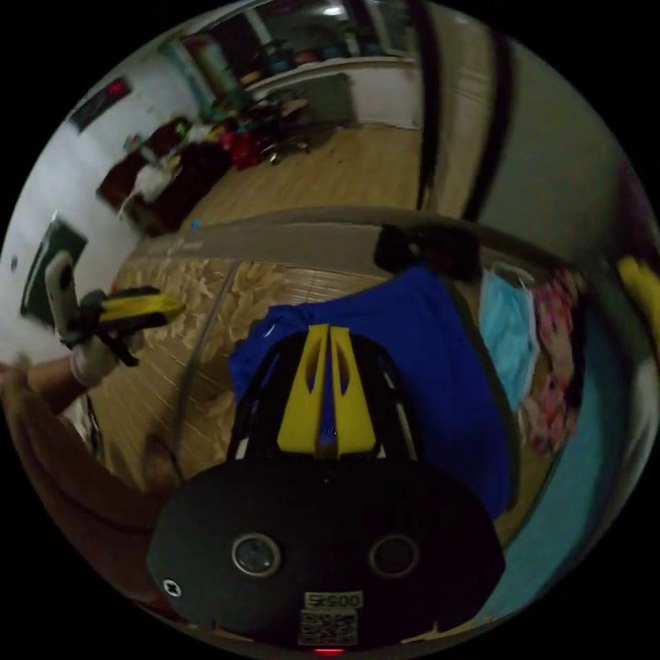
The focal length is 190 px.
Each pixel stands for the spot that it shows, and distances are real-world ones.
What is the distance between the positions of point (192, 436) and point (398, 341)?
42.2cm

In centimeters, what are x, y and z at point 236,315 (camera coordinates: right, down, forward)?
(-18.1, -4.1, 35.6)

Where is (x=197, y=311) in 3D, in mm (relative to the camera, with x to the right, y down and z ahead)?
(-303, -56, 389)

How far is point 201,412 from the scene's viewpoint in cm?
31.6

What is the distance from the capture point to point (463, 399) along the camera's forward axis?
0.190 meters

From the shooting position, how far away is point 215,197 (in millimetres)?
1613

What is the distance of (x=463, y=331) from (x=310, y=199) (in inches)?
54.48

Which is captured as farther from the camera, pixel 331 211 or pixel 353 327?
pixel 331 211

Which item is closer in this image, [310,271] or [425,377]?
[425,377]

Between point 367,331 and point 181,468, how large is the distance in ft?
1.595

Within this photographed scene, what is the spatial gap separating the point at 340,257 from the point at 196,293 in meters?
0.359

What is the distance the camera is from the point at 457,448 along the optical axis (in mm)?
175

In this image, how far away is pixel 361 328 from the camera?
0.806ft

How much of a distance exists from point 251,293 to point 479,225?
0.437 metres

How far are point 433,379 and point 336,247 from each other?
27.5cm

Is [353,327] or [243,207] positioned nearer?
[353,327]

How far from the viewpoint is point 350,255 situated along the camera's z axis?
0.328 meters

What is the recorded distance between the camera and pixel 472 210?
0.227 meters

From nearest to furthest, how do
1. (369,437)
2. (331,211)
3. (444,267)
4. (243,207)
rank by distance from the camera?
(369,437)
(444,267)
(331,211)
(243,207)

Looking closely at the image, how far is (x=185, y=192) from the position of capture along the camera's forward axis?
1519 millimetres

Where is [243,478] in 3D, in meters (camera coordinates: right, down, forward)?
(-0.024, 0.041, 0.044)

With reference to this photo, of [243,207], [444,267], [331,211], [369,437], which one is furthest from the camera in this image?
[243,207]

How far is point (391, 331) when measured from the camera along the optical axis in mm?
234
